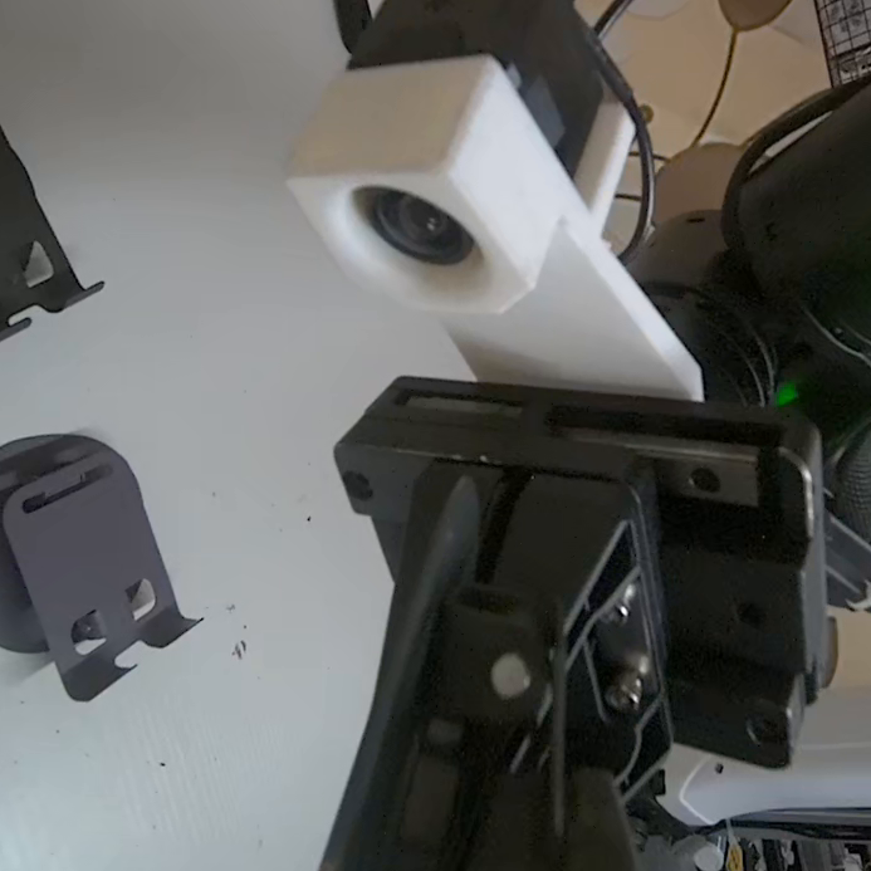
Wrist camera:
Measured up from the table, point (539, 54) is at 30.3cm.
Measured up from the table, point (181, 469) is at 0.0cm.
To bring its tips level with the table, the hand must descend 31.0cm.
